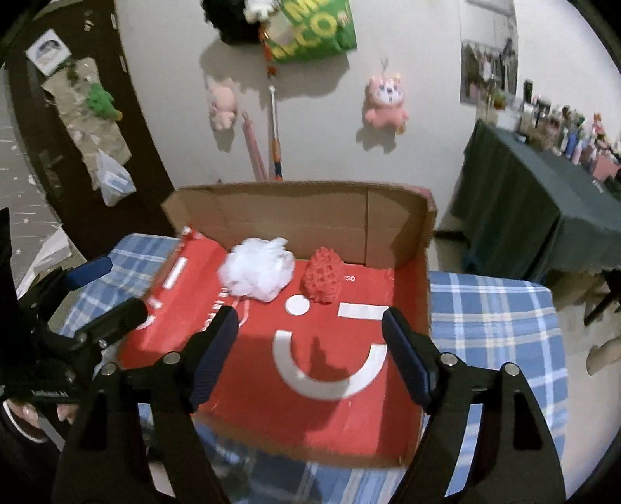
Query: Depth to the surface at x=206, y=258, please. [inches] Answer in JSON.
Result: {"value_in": 14.6}
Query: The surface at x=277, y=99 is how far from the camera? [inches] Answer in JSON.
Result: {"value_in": 37.4}
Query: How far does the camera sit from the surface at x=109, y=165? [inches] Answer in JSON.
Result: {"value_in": 34.1}
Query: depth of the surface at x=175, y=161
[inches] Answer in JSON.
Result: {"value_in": 53.4}
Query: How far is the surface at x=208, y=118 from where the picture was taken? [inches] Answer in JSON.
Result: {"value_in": 43.0}
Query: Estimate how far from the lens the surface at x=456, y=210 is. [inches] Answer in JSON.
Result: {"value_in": 43.1}
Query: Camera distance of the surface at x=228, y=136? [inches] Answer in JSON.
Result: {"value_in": 45.3}
